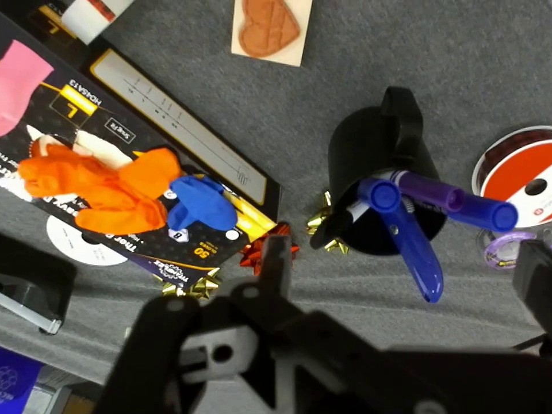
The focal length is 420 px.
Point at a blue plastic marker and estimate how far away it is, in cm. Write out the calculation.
Location: (488, 213)
Endpoints: (461, 208), (517, 220)
Span in pixels = √((517 - 461)² + (220 - 208)²) = 57 px
True span ≈ 2.8 cm
Distance = focal length × true span / span in pixels = 420 × 2.8 / 57 = 20.6 cm
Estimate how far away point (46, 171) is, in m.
0.280
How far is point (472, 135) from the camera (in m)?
0.388
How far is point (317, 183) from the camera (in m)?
0.418
